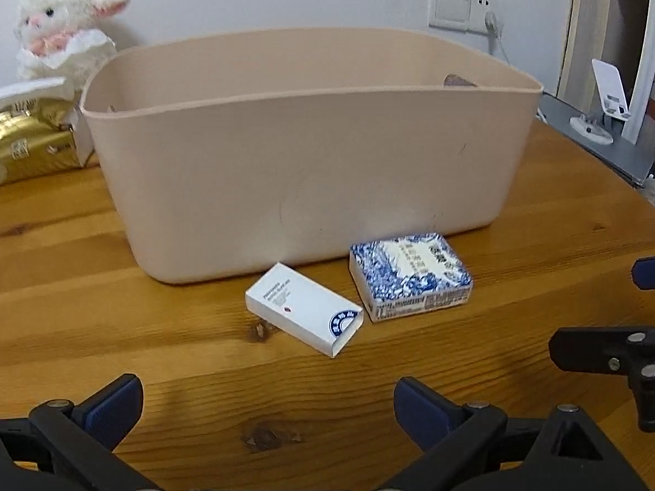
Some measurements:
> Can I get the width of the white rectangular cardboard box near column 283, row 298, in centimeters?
roughly 3.3 centimeters
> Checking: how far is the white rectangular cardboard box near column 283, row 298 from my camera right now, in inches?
roughly 9.0 inches
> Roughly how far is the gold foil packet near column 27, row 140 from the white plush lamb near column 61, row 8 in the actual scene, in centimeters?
roughly 18.1 centimeters
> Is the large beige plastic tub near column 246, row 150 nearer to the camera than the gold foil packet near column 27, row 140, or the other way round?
the large beige plastic tub
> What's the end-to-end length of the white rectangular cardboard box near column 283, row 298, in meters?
roughly 0.062 meters
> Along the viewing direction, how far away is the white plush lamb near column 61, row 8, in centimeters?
roughly 37.2 centimeters
